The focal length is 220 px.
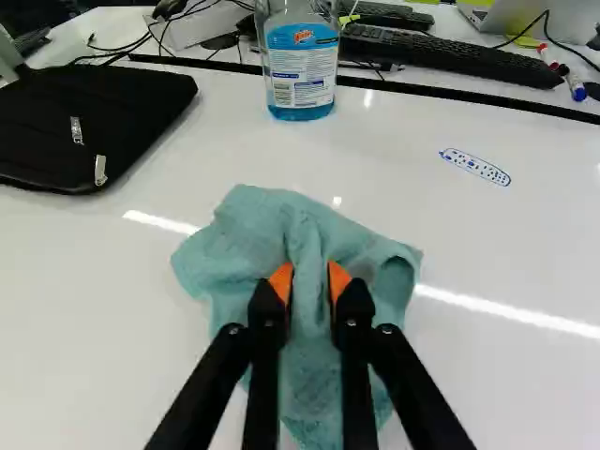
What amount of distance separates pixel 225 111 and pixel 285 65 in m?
0.131

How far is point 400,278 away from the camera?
174 millimetres

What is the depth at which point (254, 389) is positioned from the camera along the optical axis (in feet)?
0.308

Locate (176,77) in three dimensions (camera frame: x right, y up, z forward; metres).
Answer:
(-0.210, 0.248, 0.354)

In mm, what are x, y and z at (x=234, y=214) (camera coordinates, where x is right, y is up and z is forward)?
(-59, 15, 179)

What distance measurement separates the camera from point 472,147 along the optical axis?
0.326 metres

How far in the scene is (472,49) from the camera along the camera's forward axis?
444 mm

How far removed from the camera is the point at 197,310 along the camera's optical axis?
186mm

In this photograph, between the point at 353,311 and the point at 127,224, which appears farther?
the point at 127,224

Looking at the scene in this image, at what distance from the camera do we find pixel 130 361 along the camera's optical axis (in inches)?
6.45

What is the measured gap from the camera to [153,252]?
214mm

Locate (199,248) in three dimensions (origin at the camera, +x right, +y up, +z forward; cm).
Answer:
(-8.9, -1.3, 18.2)

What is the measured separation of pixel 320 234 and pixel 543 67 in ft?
2.018

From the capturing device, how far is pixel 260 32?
278mm

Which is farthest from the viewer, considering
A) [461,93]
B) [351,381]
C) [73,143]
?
[461,93]

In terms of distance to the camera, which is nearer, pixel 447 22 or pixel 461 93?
pixel 461 93

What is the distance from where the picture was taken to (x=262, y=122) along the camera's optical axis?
35.3 cm

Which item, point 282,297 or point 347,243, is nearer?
point 282,297

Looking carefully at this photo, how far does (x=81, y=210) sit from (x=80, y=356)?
0.160 m

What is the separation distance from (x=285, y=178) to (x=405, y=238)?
0.522 ft

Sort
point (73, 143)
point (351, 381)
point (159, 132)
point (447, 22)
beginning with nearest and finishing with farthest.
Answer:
1. point (351, 381)
2. point (73, 143)
3. point (159, 132)
4. point (447, 22)

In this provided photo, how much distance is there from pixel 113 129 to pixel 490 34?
87.9 centimetres

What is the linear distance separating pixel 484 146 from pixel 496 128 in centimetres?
6.1
